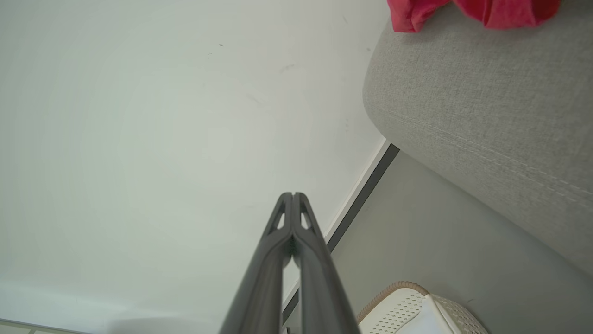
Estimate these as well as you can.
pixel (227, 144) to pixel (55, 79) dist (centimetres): 42.1
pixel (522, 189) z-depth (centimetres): 16.3
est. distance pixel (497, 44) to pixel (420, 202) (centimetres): 50.6
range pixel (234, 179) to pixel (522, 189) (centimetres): 64.9
